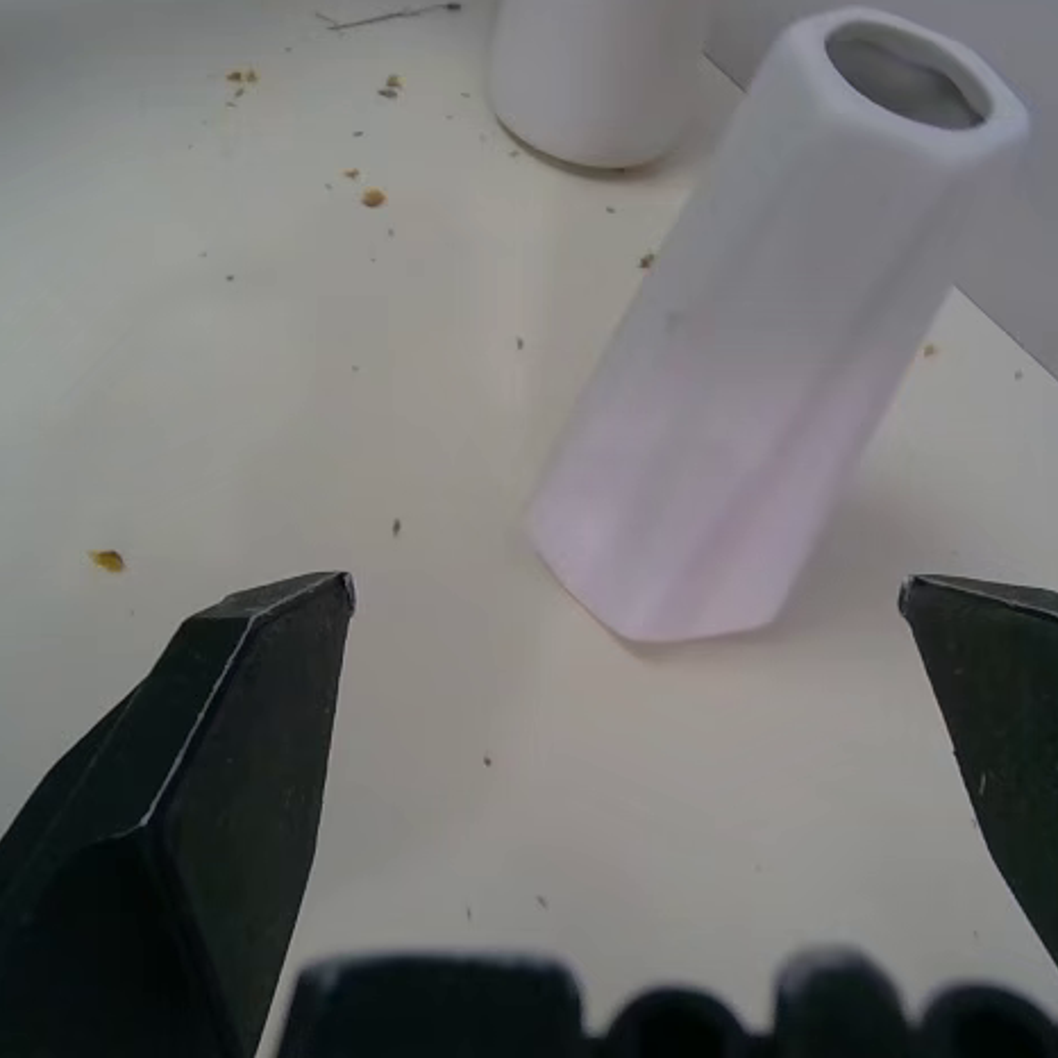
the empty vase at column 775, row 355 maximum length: 150 millimeters
